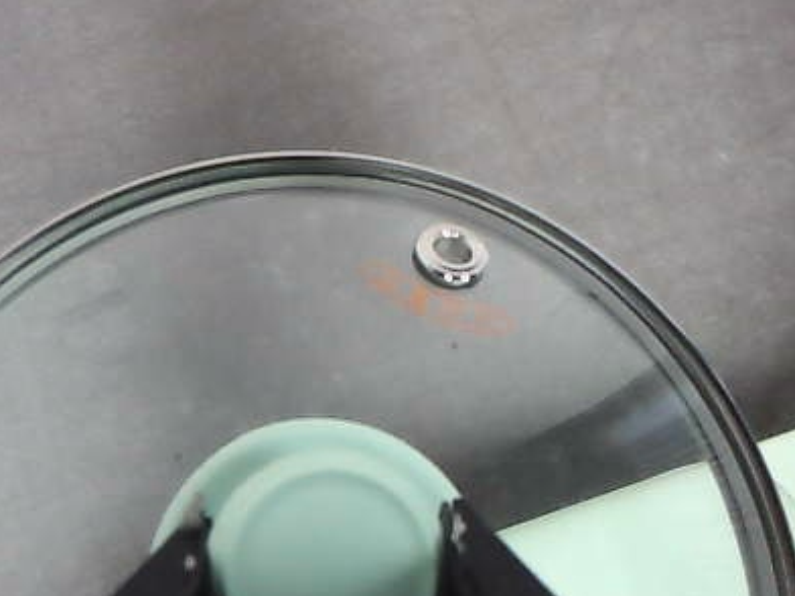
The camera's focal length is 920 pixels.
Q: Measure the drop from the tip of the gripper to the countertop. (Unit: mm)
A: About 260 mm.
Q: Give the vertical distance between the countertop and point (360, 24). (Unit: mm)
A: About 0 mm.
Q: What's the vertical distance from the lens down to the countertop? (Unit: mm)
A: About 386 mm.
